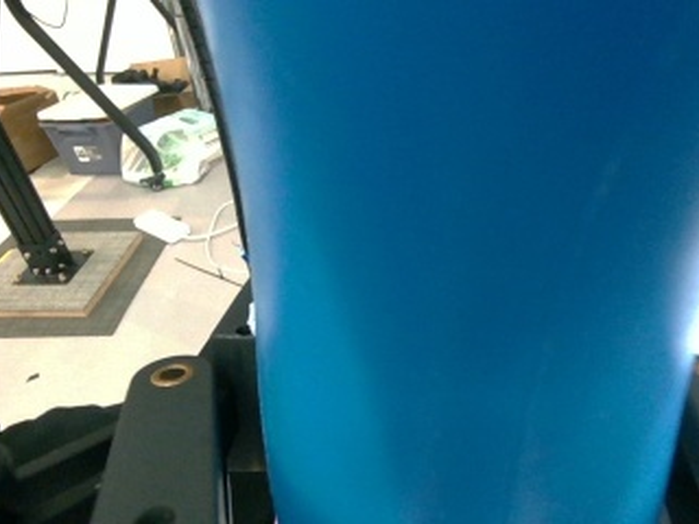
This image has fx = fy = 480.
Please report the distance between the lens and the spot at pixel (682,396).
5.7 cm
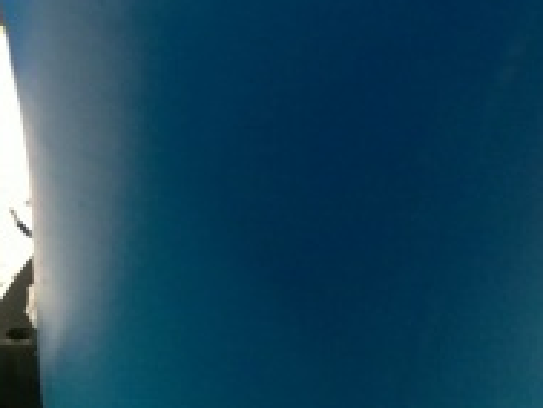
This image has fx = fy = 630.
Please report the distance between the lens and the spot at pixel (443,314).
4.7 cm
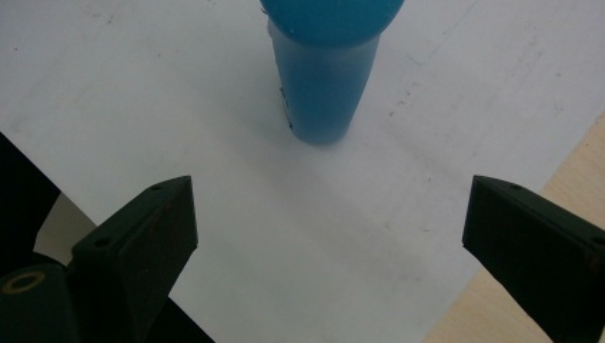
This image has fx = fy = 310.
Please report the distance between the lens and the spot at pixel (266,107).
23.7 cm
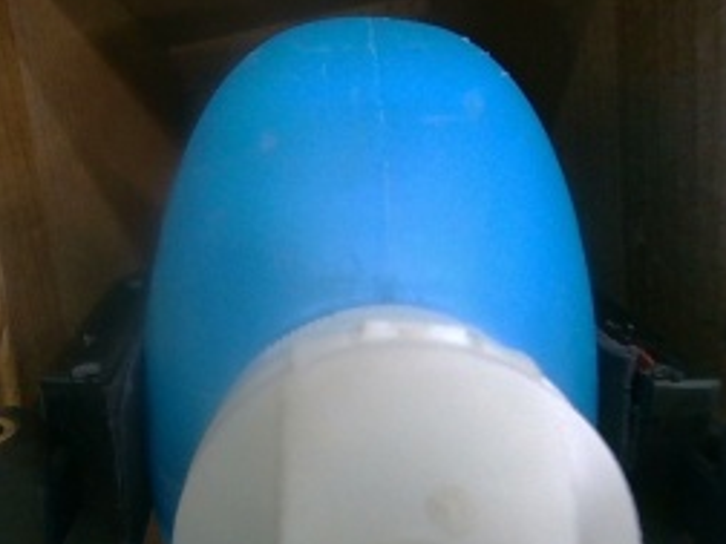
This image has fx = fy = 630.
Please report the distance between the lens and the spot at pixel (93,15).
12.7 cm
